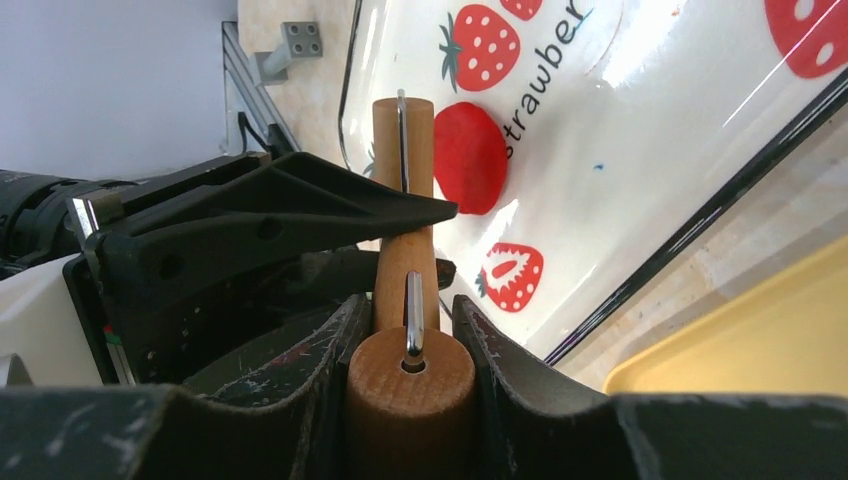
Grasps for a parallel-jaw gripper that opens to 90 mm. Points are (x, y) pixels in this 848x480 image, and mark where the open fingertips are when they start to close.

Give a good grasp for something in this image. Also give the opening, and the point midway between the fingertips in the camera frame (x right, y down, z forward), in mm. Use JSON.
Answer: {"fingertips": [[650, 313], [693, 359]], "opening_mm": 25, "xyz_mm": [110, 41, 191]}

